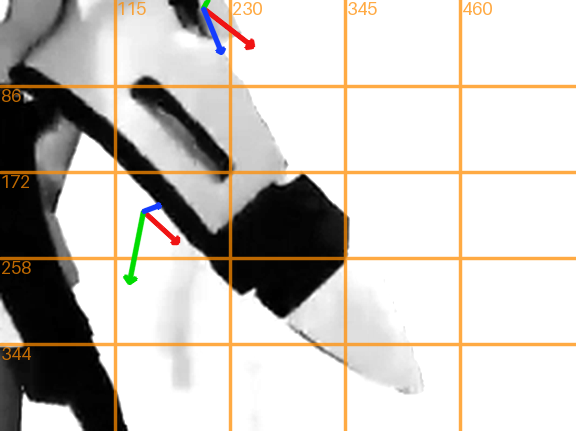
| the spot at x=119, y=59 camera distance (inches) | 3 |
